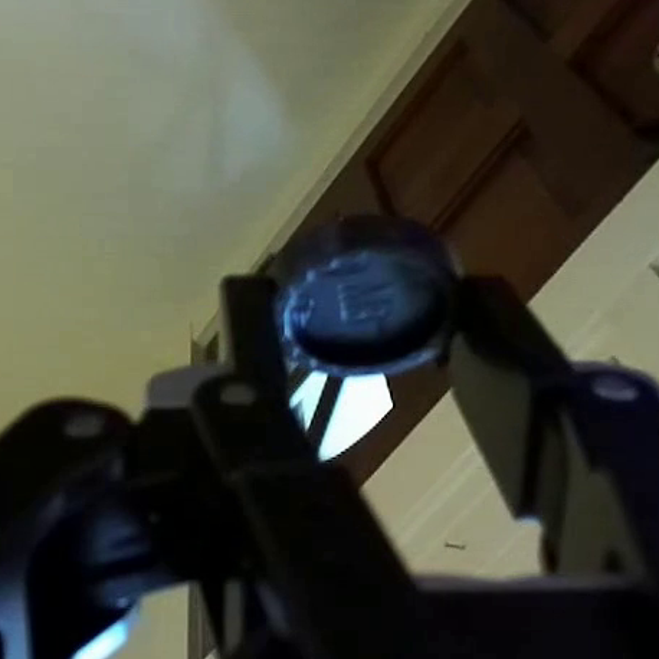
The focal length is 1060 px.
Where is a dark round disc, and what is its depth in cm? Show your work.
Position in the image: (363, 274)
Opposite edges: (277, 302), (454, 288)
Apparent span = sqrt((454 - 277)^2 + (302 - 288)^2) = 178 px
Physical span: about 2.8 cm
Distance from the camera = focal length * physical span / apparent span = 1060 * 2.8 / 178 = 16.7 cm
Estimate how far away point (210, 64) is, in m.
1.99
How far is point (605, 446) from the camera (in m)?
0.11
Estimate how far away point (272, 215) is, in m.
2.13
